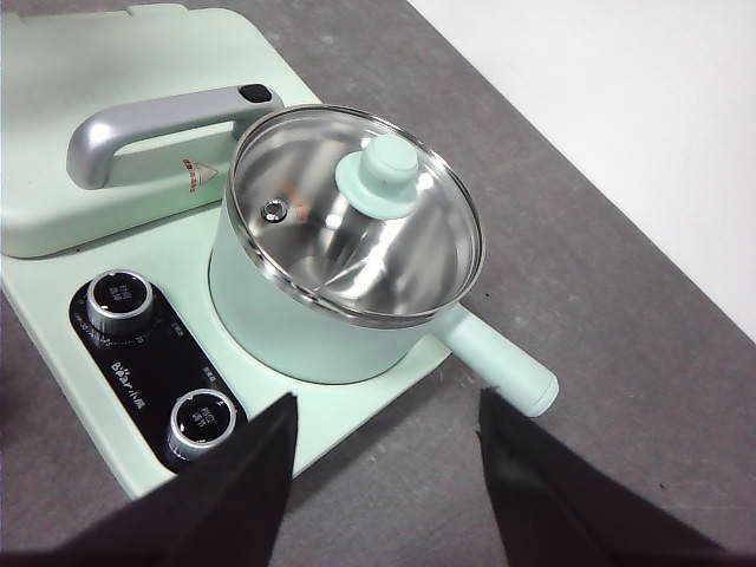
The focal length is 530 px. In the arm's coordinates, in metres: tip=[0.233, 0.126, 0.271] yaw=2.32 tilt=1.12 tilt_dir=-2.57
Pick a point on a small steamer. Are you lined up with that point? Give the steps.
Small steamer: pixel (320, 325)
Going straight down, the gripper lands: below the picture
Gap right in the picture ≈ 0.008 m
Gap up in the picture ≈ 0.109 m
Picture right, in the arm's axes = (cos(yaw), sin(yaw)) = (cos(2.32), sin(2.32)) = (-0.681, 0.732)
Picture up, in the arm's axes = (-sin(yaw), cos(yaw)) = (-0.732, -0.681)
Move = gap right × picture right + gap up × picture up = 0.008 × (-0.681, 0.732) + 0.109 × (-0.732, -0.681) = (-0.085, -0.068) m
Target = tip + move = (0.233, 0.126) + (-0.085, -0.068) = (0.148, 0.058) m
Distance to move = √((-0.085)² + (-0.068)²) = 0.109 m
Lined up (within 0.02 m)? 0.109 ≥ 0.02, so no
